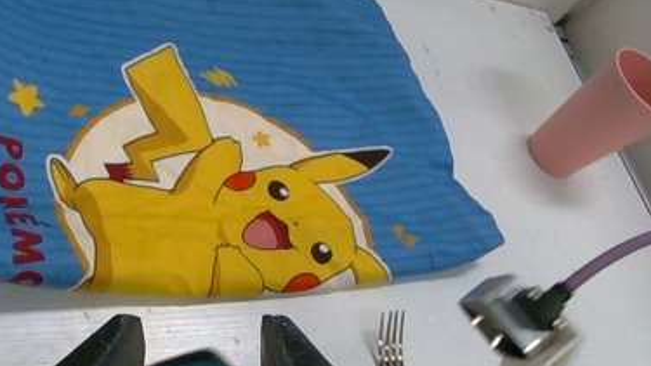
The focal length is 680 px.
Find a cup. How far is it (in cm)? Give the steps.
Location: (631, 99)
Edges: (584, 84), (619, 148)
Span in pixels = √((619 − 584)² + (148 − 84)²) = 73 px
Physical span ≈ 7.3 cm
Distance = focal length × physical span ÷ span in pixels = 680 × 7.3 ÷ 73 = 68.0 cm
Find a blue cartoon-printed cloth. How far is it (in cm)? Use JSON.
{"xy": [172, 103], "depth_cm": 54.3}
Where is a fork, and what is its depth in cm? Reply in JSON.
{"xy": [391, 321], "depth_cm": 53.8}
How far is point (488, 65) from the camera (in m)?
0.783
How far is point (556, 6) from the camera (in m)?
0.909
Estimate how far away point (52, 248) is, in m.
0.408
